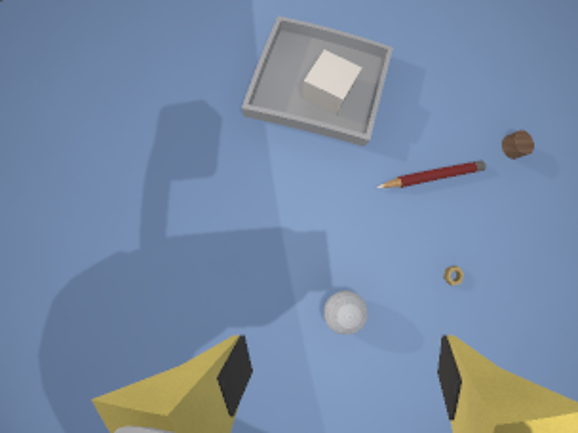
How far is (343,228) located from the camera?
0.350 m

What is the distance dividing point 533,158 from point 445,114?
0.444 feet

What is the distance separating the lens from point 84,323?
335mm

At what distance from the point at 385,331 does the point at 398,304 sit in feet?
0.105

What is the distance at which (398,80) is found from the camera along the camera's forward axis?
1.203 feet

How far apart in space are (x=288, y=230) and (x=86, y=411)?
326mm

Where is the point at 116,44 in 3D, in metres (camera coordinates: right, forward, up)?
(-0.219, 0.364, 0.215)

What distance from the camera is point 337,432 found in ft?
1.081

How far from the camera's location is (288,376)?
1.098 feet

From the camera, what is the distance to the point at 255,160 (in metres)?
0.354

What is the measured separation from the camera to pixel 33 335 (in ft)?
1.088

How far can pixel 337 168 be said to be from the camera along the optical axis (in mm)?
355

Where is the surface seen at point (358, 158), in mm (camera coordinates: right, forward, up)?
(71, 357, 62)

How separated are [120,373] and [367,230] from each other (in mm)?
314
